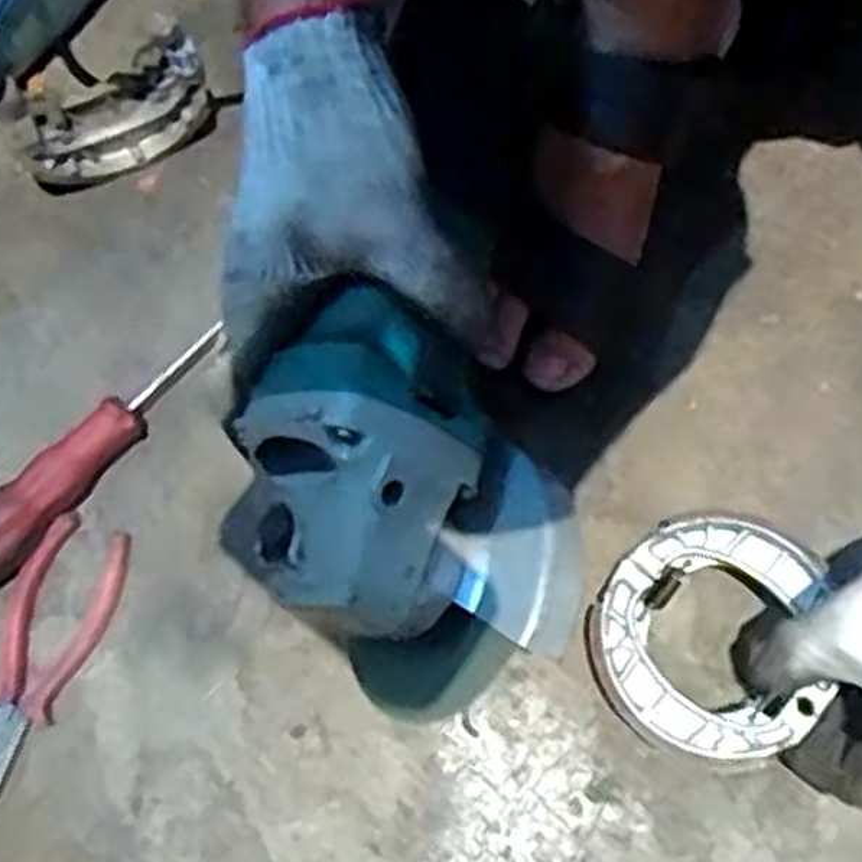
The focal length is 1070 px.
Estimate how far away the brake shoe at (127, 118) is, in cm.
54.4
